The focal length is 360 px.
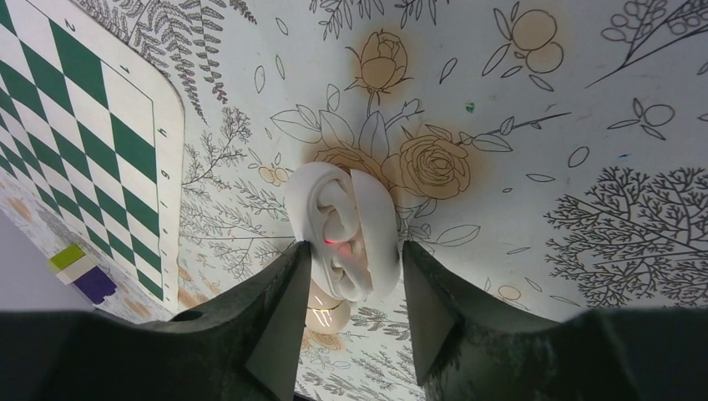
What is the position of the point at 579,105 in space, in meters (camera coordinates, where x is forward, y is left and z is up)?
(0.095, -0.059, 0.026)

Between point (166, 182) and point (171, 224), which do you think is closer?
point (166, 182)

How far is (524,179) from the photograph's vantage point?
11.4cm

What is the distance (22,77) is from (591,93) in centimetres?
34.1

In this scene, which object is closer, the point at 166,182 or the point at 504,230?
the point at 504,230

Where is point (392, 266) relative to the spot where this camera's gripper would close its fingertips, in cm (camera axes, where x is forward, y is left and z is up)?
(0.6, -1.6, -0.8)

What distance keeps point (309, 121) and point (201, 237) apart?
0.519 feet

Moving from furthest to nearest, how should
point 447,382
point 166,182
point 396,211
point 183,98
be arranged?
point 166,182 → point 183,98 → point 396,211 → point 447,382

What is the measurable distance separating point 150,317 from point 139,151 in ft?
1.190

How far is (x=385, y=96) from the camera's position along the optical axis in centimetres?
12.2

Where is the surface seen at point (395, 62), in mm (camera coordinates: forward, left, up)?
(113, -12, 45)

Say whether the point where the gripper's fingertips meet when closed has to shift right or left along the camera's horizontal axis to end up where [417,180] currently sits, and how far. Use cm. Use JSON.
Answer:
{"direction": "right", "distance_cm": 2.3}

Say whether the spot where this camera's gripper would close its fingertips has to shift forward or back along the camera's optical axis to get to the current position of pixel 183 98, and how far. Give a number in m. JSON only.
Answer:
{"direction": "forward", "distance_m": 0.028}

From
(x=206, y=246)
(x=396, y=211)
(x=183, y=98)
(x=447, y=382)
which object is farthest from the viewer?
(x=206, y=246)

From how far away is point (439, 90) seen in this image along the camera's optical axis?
0.111 meters

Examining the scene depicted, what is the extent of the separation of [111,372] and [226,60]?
13.8cm

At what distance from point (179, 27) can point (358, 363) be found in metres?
0.225

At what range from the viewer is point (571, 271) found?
0.410 feet

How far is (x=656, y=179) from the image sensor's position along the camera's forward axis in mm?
96

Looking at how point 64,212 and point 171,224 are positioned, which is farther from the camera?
point 64,212

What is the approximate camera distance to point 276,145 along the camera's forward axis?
0.163 m

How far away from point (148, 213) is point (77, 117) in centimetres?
8.1

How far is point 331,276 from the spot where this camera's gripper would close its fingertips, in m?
0.017

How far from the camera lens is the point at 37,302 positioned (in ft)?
2.283

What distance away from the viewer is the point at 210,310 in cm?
8.0

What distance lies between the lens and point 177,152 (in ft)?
0.678

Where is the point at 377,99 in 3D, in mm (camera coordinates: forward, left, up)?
(124, -7, 36)
